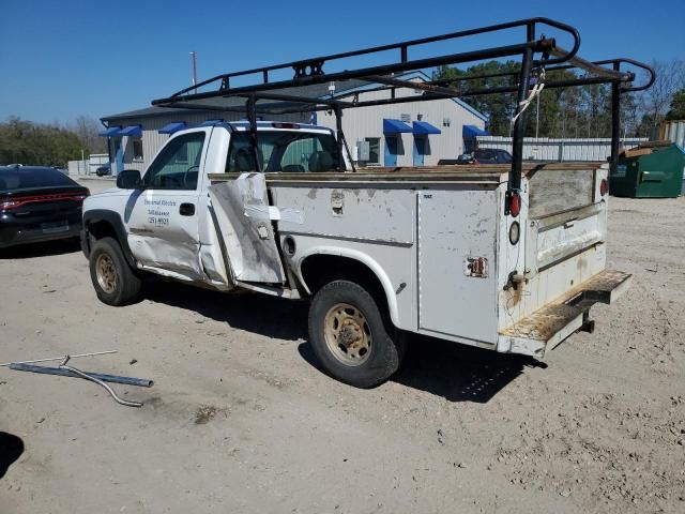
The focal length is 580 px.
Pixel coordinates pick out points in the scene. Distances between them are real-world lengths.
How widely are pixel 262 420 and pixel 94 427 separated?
3.83 ft

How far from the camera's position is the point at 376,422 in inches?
158

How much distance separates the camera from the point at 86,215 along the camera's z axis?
7.16m

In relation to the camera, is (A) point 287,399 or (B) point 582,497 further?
(A) point 287,399

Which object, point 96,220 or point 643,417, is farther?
point 96,220

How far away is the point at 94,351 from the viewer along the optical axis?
18.2ft

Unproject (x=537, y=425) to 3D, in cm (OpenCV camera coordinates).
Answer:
(131, 113, 388)

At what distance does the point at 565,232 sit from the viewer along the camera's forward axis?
14.4 ft

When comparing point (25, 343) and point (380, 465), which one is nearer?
point (380, 465)

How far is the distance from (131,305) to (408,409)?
432 cm

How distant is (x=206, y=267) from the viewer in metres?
5.55

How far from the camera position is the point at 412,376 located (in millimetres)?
4770

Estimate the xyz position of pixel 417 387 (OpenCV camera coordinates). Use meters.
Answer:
(0.60, 1.03, 4.56)

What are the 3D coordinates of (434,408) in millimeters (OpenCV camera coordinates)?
(663, 1097, 4191)

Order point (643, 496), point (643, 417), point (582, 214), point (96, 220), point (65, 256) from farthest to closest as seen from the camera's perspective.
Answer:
1. point (65, 256)
2. point (96, 220)
3. point (582, 214)
4. point (643, 417)
5. point (643, 496)

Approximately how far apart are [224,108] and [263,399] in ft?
11.5

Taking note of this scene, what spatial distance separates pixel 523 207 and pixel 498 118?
189ft

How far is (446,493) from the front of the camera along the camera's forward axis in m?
3.20

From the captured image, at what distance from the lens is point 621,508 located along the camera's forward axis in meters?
3.00

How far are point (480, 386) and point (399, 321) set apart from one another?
1.02 m

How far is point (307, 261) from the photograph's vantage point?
4.73 meters

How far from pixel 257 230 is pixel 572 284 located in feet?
8.58

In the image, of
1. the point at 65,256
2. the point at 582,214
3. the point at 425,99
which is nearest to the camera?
the point at 582,214
